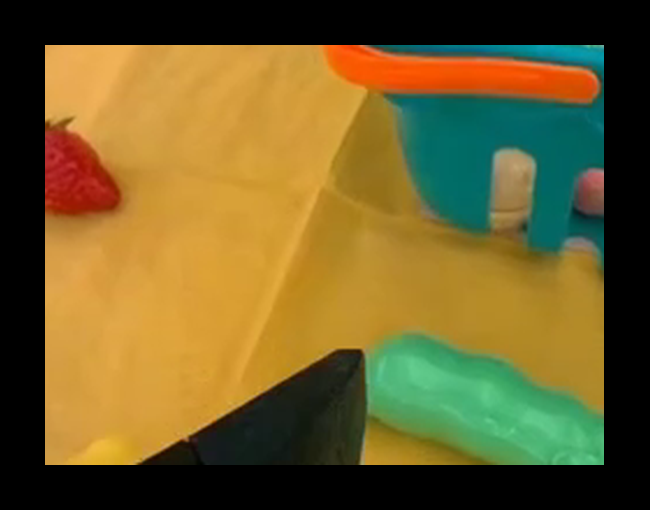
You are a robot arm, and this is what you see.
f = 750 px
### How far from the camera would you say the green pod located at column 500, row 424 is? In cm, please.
20.0 centimetres

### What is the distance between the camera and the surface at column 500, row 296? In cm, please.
25.0 centimetres

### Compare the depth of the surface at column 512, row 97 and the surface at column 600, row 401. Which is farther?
the surface at column 600, row 401

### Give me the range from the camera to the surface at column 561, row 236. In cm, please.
24.2 centimetres

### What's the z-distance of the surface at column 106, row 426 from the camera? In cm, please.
24.3 centimetres

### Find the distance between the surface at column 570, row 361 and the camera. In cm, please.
23.2 centimetres

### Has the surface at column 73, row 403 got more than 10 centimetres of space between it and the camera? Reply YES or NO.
YES

